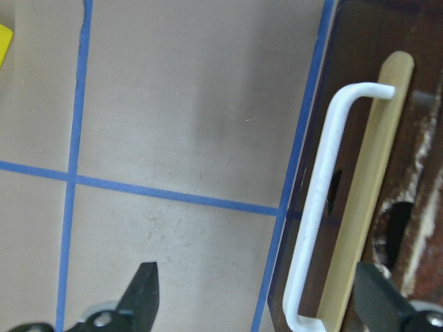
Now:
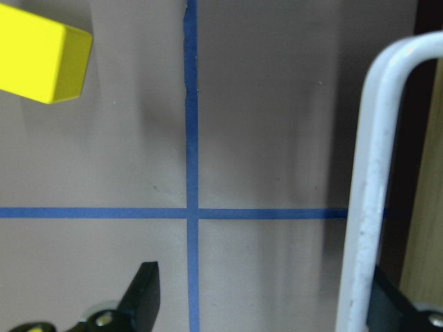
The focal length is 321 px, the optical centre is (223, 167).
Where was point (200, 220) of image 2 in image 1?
[77, 185]
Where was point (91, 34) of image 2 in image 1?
[13, 31]
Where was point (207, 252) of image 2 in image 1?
[79, 212]
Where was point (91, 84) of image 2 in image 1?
[7, 66]
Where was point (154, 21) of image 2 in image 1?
[59, 29]
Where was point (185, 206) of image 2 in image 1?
[66, 171]
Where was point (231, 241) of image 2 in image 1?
[99, 206]
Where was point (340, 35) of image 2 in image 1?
[193, 62]
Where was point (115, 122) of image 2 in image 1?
[21, 96]
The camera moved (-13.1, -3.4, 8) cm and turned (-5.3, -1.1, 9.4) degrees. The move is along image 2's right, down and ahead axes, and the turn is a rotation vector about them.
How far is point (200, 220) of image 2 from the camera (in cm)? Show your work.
Match in image 1: (77, 185)
Lens distortion: small
Without the rotation = (77, 185) rotated by (5.3, 1.1, -9.4) degrees = (87, 178)
Parallax in x = 87 - 200 = -113 px
Pixels from centre = 87 - 223 = -136 px
Depth = (focal length · move right - pixels from centre · move ahead) / parallax = (321 · (-13.1) - (-136) · 8) / (-113) = (-4205.1 - (-1088)) / (-113) = -3117.1 / (-113) = 27.6 cm
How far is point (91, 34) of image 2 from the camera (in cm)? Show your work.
Match in image 1: (13, 31)
Lens distortion: small
Without the rotation = (13, 31) rotated by (5.3, 1.1, -9.4) degrees = (-9, 34)
Parallax in x = -9 - 91 = -100 px
Pixels from centre = -9 - 223 = -232 px
Depth = (focal length · move right - pixels from centre · move ahead) / parallax = (321 · (-13.1) - (-232) · 8) / (-100) = (-4205.1 - (-1856)) / (-100) = -2349.1 / (-100) = 23.5 cm
